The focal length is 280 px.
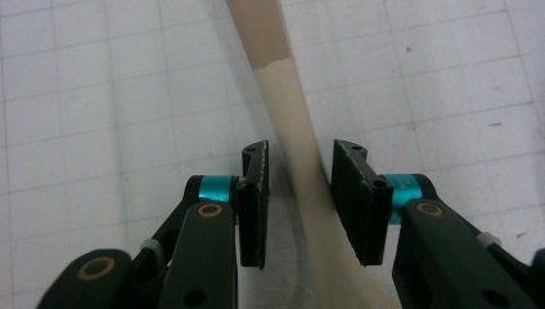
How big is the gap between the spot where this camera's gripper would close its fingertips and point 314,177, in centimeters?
0.9

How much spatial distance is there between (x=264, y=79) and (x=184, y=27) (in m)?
0.042

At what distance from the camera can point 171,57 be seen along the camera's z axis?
4.67 inches

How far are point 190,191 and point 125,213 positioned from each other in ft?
0.168

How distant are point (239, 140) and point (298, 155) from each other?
24 millimetres

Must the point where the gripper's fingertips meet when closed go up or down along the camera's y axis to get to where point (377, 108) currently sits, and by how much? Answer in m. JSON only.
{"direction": "up", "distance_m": 0.025}

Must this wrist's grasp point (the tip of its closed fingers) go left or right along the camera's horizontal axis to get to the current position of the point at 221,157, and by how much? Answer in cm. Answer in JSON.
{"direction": "left", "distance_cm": 2.9}

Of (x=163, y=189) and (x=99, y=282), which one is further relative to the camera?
(x=163, y=189)

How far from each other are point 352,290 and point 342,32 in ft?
0.336

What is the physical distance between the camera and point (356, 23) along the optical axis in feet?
0.383

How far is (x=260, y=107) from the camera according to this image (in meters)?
0.114

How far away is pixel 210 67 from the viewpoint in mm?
117

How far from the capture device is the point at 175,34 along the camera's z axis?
0.393ft

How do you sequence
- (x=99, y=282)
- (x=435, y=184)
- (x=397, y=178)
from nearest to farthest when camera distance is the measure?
(x=99, y=282), (x=397, y=178), (x=435, y=184)

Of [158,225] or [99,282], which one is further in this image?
[158,225]

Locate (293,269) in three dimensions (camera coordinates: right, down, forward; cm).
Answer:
(0.8, 4.4, 10.6)

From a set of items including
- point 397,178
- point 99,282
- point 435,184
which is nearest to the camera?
point 99,282

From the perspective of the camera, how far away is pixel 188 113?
11.5cm

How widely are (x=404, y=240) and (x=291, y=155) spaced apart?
0.178 feet

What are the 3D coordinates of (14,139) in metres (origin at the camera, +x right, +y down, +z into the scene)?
(-0.109, -0.006, 0.117)

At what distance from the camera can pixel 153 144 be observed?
4.51 inches

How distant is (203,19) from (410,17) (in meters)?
0.087

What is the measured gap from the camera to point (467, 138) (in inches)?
4.30

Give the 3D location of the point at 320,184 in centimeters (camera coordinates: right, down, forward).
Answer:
(1.9, 1.2, 10.9)

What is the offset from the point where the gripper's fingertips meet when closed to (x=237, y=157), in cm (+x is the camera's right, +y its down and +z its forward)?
(-2.3, -0.5, 0.0)

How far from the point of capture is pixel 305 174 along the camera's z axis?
109 millimetres

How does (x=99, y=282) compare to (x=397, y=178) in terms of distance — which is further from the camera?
(x=397, y=178)
